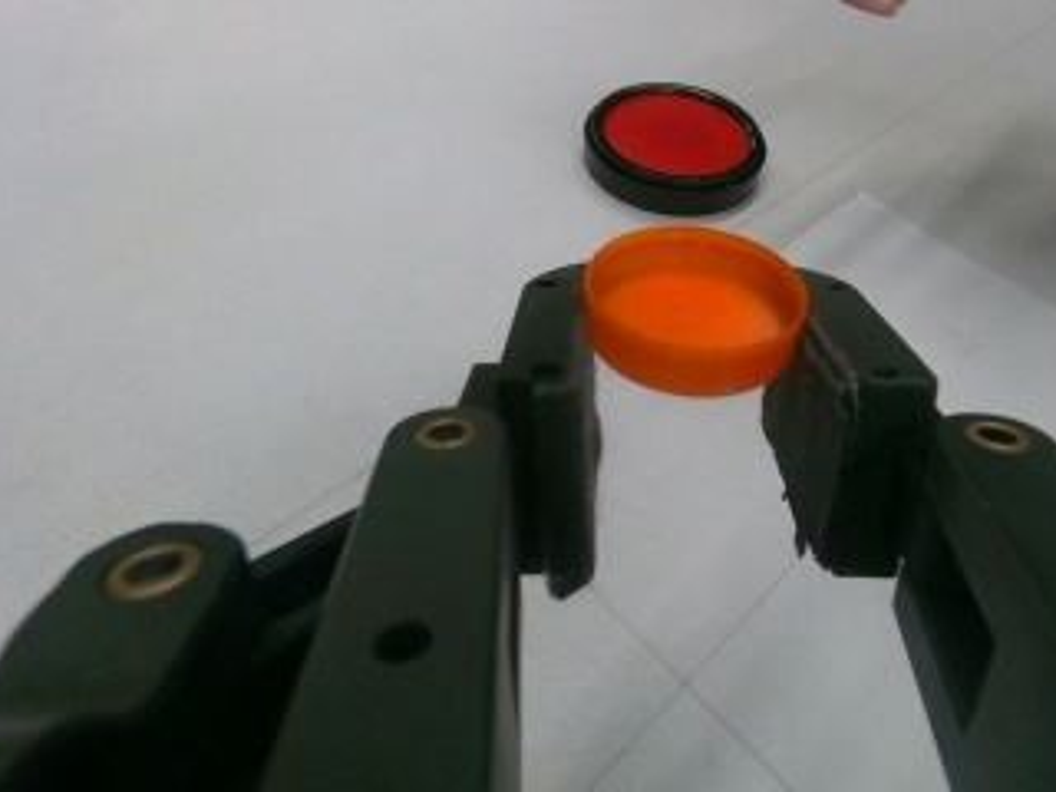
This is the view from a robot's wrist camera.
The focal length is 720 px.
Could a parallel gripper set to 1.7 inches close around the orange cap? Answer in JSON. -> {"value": true}
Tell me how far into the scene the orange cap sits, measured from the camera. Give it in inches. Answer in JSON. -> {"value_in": 4}
